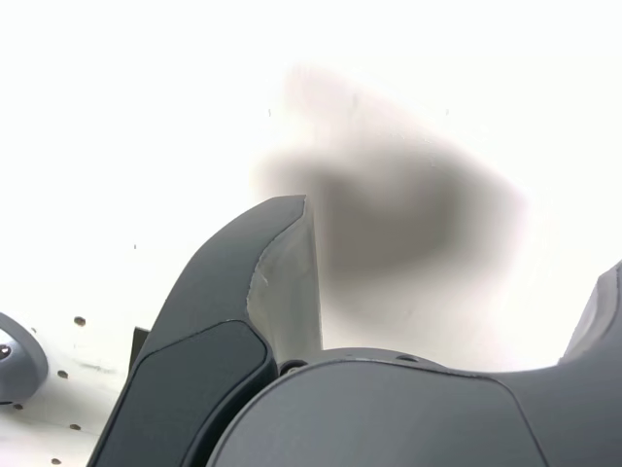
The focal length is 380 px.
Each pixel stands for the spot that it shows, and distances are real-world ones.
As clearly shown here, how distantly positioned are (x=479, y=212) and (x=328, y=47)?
12.7cm

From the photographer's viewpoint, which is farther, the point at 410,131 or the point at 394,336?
the point at 394,336

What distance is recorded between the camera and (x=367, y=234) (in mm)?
235

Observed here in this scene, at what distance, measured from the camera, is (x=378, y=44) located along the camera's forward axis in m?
0.18

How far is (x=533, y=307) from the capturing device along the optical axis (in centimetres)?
25.5

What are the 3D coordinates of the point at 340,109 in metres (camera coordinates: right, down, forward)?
(0.017, -0.066, 0.200)

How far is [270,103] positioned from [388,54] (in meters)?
0.06

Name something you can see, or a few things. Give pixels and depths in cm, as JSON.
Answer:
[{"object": "table", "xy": [466, 88], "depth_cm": 19.2}]

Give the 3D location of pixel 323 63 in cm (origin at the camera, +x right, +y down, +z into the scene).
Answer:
(0.8, -8.5, 19.0)

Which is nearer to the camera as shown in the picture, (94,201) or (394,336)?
(94,201)

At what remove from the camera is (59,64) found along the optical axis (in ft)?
0.64

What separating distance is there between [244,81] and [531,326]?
247mm

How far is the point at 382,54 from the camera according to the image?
18.6 cm

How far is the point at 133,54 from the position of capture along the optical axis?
0.19 meters

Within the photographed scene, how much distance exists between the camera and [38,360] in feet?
0.97

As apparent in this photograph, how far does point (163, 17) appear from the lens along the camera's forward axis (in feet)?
0.60

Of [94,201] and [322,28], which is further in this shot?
[94,201]

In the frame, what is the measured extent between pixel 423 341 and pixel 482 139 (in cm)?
14.8
